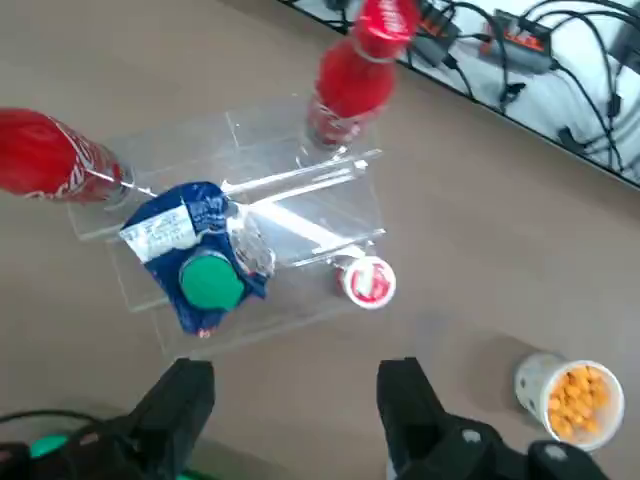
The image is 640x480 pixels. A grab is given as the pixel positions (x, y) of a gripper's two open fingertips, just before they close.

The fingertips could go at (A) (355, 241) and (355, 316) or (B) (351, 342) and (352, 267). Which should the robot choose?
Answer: A

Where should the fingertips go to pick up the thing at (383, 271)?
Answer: [[348, 308], [378, 249]]

